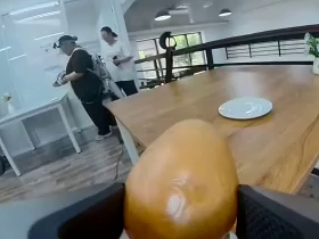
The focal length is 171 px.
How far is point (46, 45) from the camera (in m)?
2.56
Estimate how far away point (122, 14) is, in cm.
323.9
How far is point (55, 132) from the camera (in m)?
2.76
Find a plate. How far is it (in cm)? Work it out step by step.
Location: (245, 109)
Endpoints: (219, 108), (272, 108)
Span in pixels = 272 − 219 = 53 px
Actual span ≈ 15.6 cm
Distance = focal length × actual span ÷ span in pixels = 171 × 15.6 ÷ 53 = 50.3 cm
